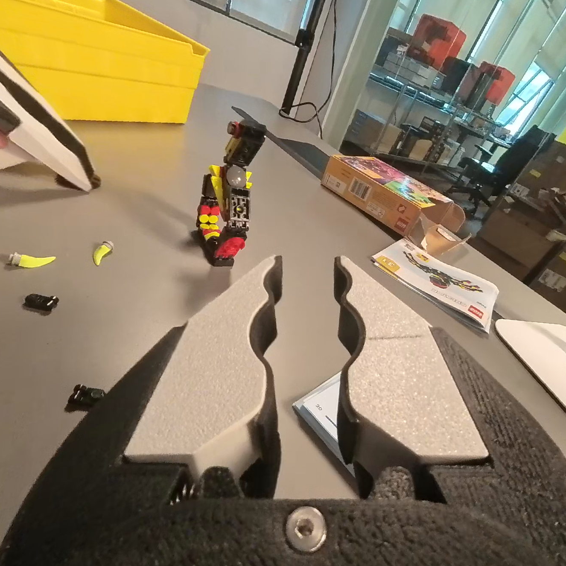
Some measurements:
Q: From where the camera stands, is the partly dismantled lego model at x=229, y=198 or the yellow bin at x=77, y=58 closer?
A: The partly dismantled lego model.
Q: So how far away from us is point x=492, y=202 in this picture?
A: About 3677 millimeters.
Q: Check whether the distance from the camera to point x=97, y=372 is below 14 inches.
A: Yes.
